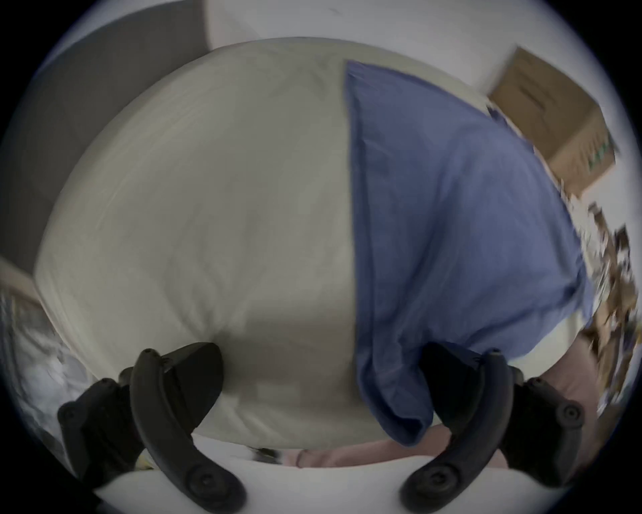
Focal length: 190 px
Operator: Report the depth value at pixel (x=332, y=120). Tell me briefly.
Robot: In this image, the depth of pixel (x=332, y=120) is roughly 13 centimeters.
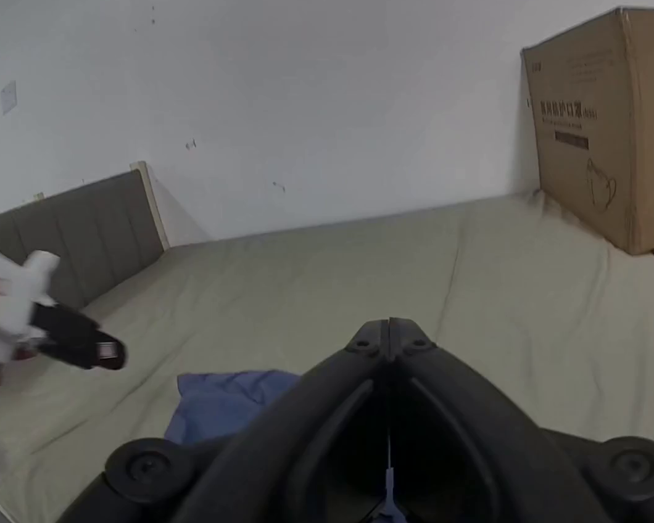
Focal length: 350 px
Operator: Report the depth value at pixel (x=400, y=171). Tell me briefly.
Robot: In this image, the depth of pixel (x=400, y=171) is roughly 115 centimeters.
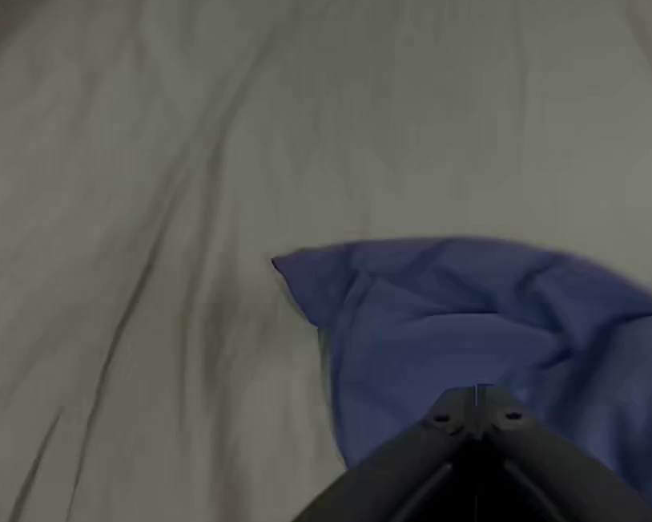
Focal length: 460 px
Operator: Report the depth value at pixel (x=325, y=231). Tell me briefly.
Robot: In this image, the depth of pixel (x=325, y=231) is roughly 32 centimeters.
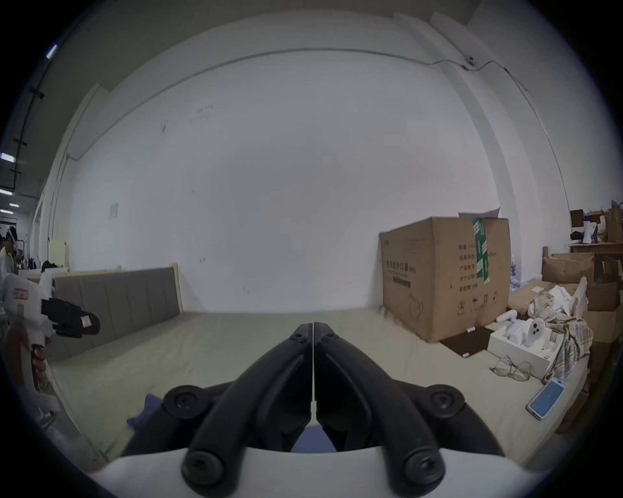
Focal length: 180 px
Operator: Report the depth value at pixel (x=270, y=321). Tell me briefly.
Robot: In this image, the depth of pixel (x=270, y=321) is roughly 101 centimeters.
